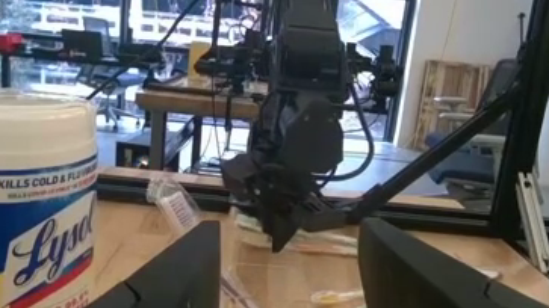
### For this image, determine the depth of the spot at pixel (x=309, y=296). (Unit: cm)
53.5

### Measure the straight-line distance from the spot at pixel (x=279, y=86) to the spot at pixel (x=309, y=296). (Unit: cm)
23.1

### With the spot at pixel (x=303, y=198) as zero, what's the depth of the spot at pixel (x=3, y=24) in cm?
388.8

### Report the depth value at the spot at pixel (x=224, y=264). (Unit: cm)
59.0

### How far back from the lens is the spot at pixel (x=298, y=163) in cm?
49.8

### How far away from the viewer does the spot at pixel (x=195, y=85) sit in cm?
217.5

